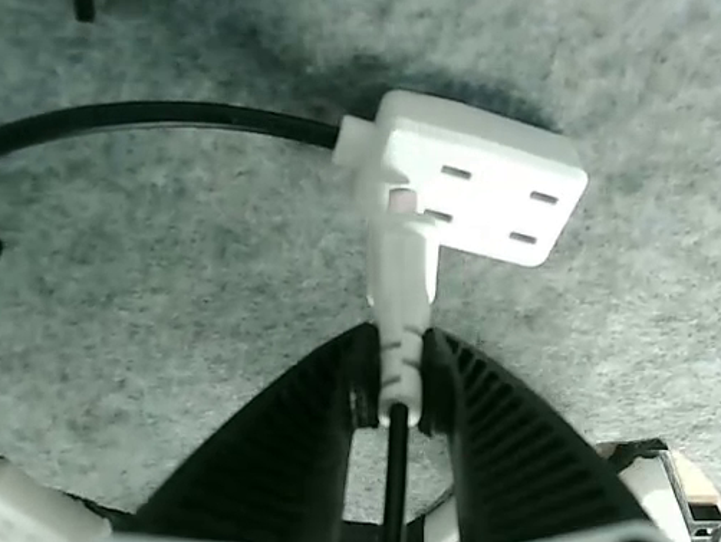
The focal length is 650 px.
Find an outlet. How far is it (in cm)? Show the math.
Location: (497, 183)
Edge pixels: (339, 138), (570, 212)
Size in pixels = sqrt((570 - 339)^2 + (212 - 138)^2) = 243 px
Real size: about 5.5 cm
Distance from the camera = focal length * real size / size in pixels = 650 * 5.5 / 243 = 14.7 cm
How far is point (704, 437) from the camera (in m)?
0.244
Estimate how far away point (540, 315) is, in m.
0.197
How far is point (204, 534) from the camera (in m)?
0.078
